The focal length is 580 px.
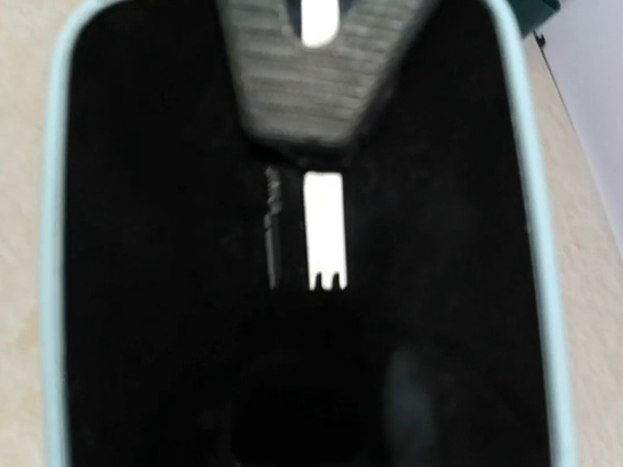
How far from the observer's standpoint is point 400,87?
0.08 meters

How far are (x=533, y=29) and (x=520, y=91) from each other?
64.8 cm

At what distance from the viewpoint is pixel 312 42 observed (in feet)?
0.27

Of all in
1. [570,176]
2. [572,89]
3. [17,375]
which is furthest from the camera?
[572,89]

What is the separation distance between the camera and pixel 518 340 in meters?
0.08

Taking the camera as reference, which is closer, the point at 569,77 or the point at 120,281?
the point at 120,281

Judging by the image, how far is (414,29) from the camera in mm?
80

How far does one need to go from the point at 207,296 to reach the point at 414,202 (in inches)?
1.23

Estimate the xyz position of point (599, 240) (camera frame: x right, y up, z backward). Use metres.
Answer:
(0.320, -0.007, -0.606)

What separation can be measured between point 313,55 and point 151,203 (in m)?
0.03

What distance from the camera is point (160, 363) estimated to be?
77 millimetres

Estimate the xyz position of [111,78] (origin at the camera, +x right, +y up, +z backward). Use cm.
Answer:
(-3.0, 2.4, -8.4)

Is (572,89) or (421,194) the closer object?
(421,194)

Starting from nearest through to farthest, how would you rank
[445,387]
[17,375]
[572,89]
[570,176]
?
[445,387], [17,375], [570,176], [572,89]

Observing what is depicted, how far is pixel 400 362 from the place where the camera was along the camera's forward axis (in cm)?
7.6

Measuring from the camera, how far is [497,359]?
0.248 feet

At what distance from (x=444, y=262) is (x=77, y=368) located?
0.05 metres

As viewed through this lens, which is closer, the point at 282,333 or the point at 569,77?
the point at 282,333

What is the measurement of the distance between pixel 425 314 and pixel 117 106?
5.4 centimetres

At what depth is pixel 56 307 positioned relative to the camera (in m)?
0.08

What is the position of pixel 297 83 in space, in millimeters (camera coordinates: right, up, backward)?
(-2, 21, -79)

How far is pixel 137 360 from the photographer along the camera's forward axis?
7.7 cm

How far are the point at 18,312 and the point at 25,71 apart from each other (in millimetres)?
144
